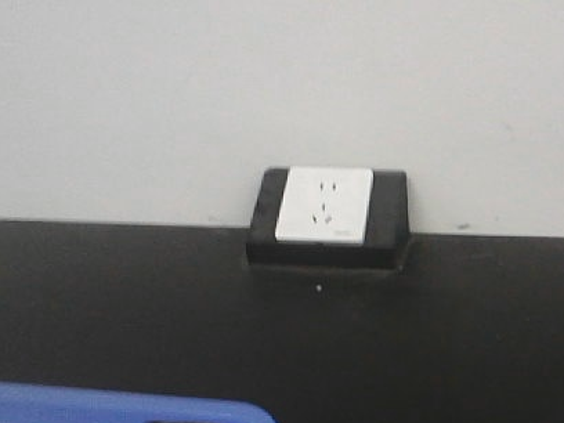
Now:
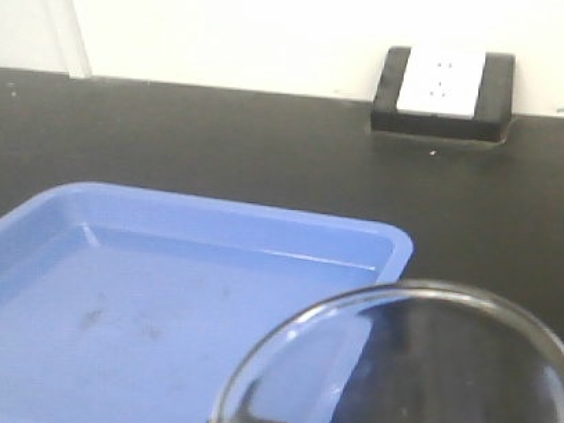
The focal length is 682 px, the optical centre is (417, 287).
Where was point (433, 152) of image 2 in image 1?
[319, 288]
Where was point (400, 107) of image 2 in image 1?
[279, 236]
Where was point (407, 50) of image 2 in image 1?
[284, 171]
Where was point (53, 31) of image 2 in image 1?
out of view
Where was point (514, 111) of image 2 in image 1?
[412, 230]
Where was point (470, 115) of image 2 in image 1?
[360, 241]
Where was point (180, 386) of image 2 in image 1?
out of view
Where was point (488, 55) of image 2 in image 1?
[376, 173]
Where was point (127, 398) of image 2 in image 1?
out of view
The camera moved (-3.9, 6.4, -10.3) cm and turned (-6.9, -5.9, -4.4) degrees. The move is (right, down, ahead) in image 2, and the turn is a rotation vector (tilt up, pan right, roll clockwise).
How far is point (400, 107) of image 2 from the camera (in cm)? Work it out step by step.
Match in image 1: (279, 236)
Lens distortion: small
Corrected for the turn = (279, 236) rotated by (6.9, 5.9, 4.4) degrees = (357, 146)
Parallax in x = 357 - 400 = -43 px
Pixels from centre = 357 - 417 = -60 px
Depth = (focal length * move right - pixels from centre * move ahead) / parallax = (682 * (-3.9) - (-60) * (-10.3)) / (-43) = (-2659.8 - 618) / (-43) = -3277.8 / (-43) = 76.2 cm
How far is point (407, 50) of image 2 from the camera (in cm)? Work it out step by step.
Match in image 1: (284, 171)
Lens distortion: small
Corrected for the turn = (284, 171) rotated by (6.9, 5.9, 4.4) degrees = (366, 79)
Parallax in x = 366 - 407 = -41 px
Pixels from centre = 366 - 417 = -51 px
Depth = (focal length * move right - pixels from centre * move ahead) / parallax = (682 * (-3.9) - (-51) * (-10.3)) / (-41) = (-2659.8 - 525.3) / (-41) = -3185.1 / (-41) = 77.7 cm
